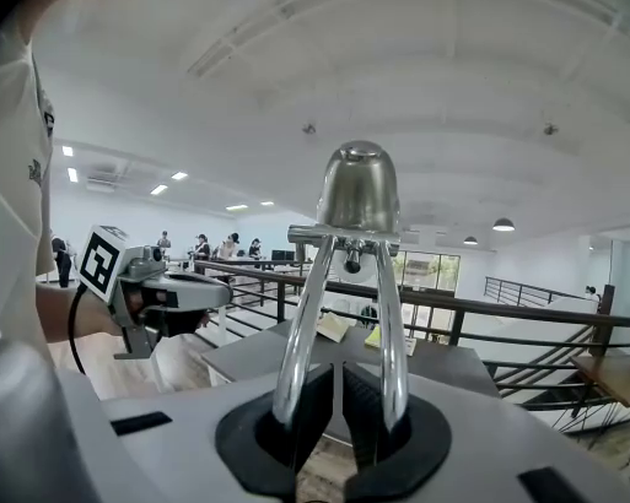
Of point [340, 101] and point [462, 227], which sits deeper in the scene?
point [462, 227]
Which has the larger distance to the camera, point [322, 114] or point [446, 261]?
point [446, 261]
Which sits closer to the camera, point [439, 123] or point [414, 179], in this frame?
point [439, 123]
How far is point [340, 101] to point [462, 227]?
728 cm
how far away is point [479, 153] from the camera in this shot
293 cm
